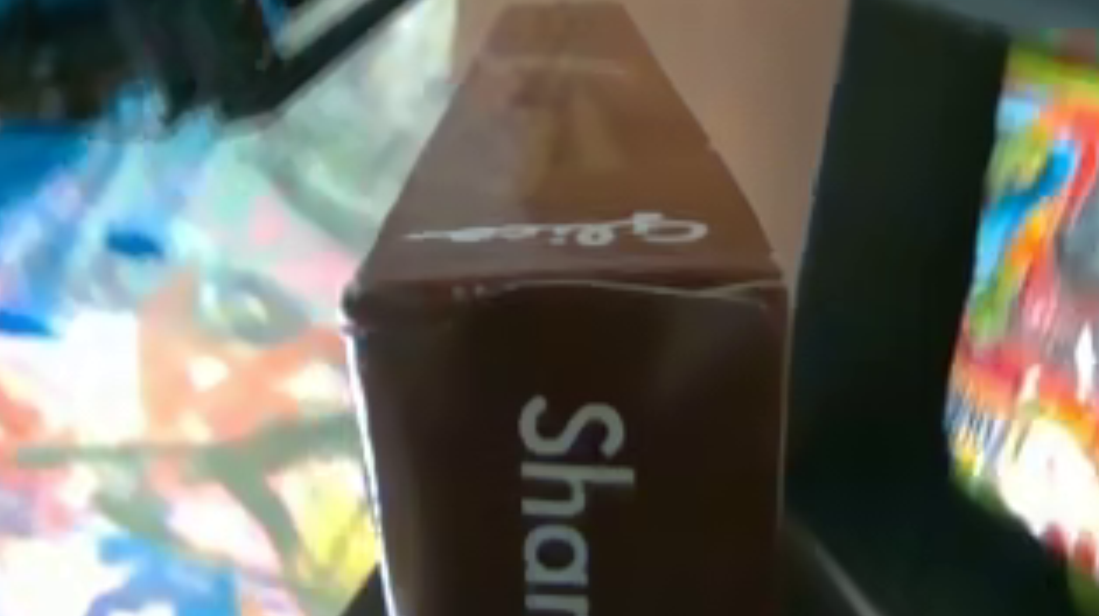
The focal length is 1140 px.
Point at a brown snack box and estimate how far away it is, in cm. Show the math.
Pixel: (565, 306)
Opposite edges: (362, 393), (782, 393)
Size in the image = 782 - 362 = 420 px
True size ~ 2.4 cm
Depth = focal length * true size / size in the image = 1140 * 2.4 / 420 = 6.5 cm
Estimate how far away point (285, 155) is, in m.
1.294
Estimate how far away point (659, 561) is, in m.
0.068
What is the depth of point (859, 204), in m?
0.345
